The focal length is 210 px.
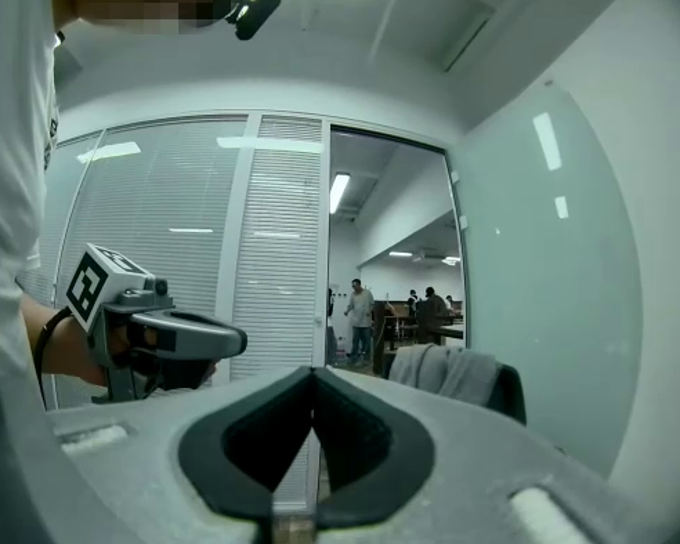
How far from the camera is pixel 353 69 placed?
1.388 m

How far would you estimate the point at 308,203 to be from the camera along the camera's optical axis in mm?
1149

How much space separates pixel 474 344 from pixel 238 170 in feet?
6.166

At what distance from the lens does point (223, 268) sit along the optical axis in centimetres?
98.4

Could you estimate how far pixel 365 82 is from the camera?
1.391 m

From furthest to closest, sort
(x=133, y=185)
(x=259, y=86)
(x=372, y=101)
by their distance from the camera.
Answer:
(x=372, y=101)
(x=259, y=86)
(x=133, y=185)

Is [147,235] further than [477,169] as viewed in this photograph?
No

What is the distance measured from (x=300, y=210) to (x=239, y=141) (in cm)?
64.1

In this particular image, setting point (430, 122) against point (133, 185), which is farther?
point (430, 122)

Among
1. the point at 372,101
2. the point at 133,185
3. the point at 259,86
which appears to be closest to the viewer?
the point at 133,185

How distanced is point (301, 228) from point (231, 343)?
1005 millimetres

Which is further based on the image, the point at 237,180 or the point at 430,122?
the point at 430,122

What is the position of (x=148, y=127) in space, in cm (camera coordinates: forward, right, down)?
(93.9, -137.8, -106.6)

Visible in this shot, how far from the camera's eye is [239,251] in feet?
3.355

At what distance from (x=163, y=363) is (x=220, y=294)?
91.4 centimetres

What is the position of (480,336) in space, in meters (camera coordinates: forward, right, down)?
(1.246, 0.932, 0.426)

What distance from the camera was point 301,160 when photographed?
1175 mm

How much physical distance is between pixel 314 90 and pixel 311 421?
6.192ft

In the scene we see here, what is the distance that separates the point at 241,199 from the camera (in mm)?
1052

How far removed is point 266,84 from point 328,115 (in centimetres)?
57.9

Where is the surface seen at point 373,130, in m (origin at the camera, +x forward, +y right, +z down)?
(1.320, 0.268, -1.015)

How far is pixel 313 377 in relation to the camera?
3.96 inches

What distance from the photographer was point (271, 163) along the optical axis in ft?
3.695
